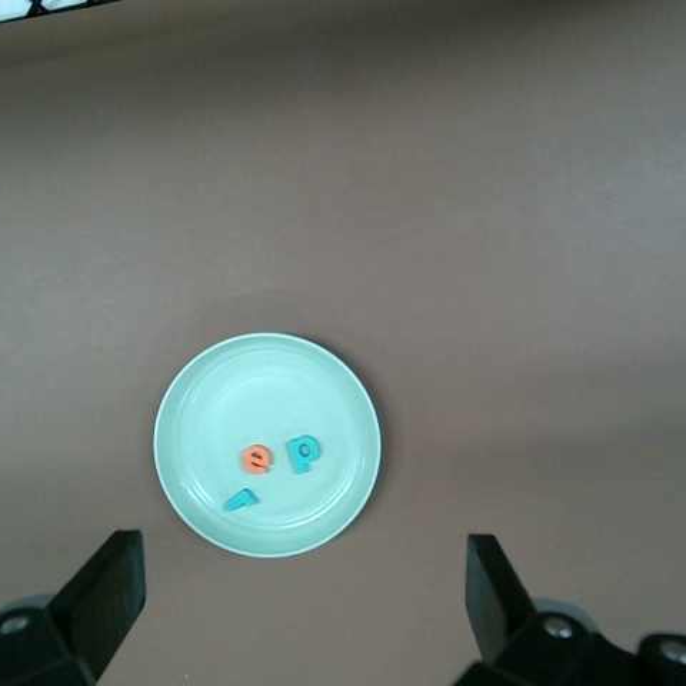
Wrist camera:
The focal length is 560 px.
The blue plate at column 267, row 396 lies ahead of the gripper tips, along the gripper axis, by 33.5 centimetres.
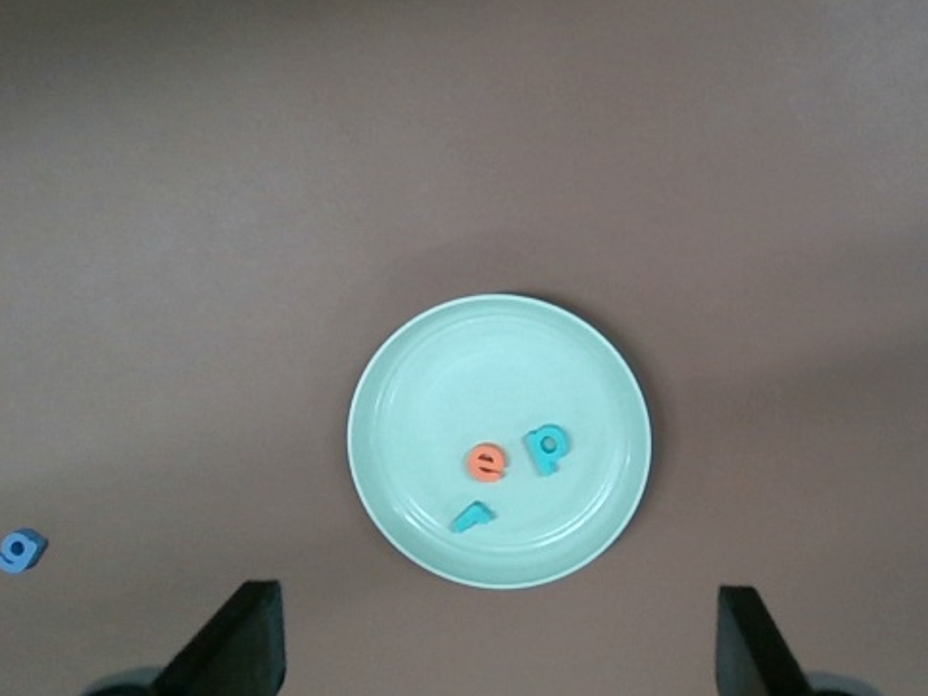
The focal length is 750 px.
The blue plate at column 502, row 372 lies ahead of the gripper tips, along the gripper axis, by 33.6 centimetres.
